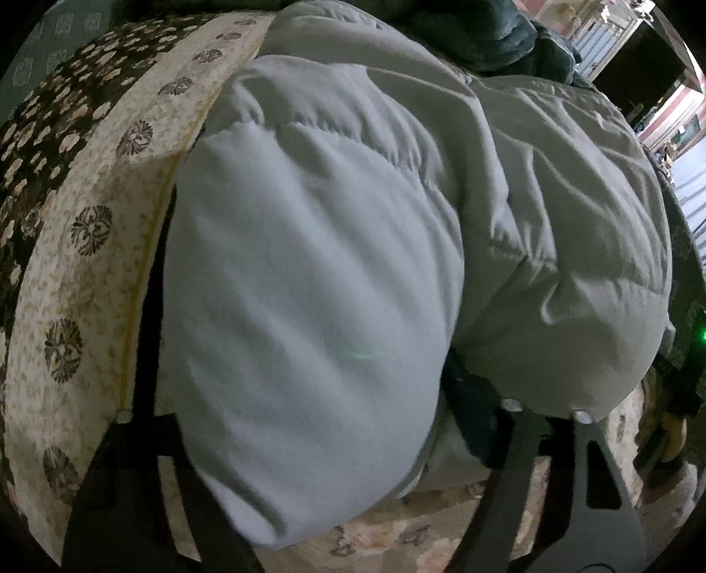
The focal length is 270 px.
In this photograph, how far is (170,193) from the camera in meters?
0.176

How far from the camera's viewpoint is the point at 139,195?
166mm

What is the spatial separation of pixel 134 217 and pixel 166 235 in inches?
1.56

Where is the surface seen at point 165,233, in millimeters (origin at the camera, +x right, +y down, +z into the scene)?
(-137, -36, 165)

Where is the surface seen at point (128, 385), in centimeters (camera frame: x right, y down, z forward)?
(-14.1, 6.5, 11.9)

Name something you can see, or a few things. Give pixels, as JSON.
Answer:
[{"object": "pale grey padded jacket", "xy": [353, 211]}, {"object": "cream floral bedspread", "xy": [88, 264]}]

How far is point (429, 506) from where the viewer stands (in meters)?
0.131

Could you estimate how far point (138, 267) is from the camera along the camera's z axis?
15.0 cm

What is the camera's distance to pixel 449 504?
0.436 ft

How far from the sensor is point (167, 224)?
0.549 ft

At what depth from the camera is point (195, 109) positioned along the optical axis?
0.691 feet

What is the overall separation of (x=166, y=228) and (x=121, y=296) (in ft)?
0.200

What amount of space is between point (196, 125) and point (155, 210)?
105 mm

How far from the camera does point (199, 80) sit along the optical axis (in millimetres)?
230
